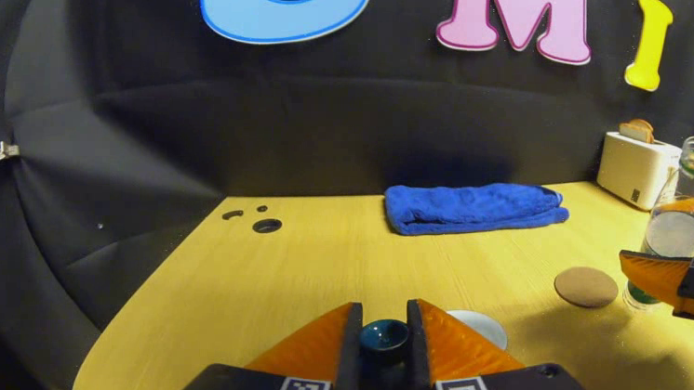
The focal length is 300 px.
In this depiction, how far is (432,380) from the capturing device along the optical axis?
0.071m

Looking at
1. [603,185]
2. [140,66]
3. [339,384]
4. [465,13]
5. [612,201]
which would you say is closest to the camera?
[339,384]

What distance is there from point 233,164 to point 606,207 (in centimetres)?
81.8

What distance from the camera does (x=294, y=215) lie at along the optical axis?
1.887ft

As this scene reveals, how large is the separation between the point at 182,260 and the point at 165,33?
17.67 inches

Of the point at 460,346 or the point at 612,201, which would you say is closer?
the point at 460,346

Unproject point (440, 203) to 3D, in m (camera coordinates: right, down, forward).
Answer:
(0.176, 0.021, 0.542)

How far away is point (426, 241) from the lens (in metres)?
0.459

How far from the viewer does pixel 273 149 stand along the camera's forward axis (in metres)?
0.559

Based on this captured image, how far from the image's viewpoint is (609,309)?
0.229 metres

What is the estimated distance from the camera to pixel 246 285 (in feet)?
1.217

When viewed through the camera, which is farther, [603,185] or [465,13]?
[603,185]

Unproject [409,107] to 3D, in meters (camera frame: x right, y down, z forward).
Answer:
(0.111, -0.179, 0.504)

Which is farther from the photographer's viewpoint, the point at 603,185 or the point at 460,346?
the point at 603,185

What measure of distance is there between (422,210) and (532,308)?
0.266 meters

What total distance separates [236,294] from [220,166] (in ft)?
1.086

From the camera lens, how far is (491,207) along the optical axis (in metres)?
0.512

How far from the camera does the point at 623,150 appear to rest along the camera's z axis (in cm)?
46.0

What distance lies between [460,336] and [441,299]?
0.829ft

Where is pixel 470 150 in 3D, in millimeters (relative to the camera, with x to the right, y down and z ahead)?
(249, -100, 560)

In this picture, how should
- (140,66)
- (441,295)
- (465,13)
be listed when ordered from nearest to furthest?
(441,295), (465,13), (140,66)

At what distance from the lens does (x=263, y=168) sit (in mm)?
587

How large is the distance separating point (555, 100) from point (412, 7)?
367 mm
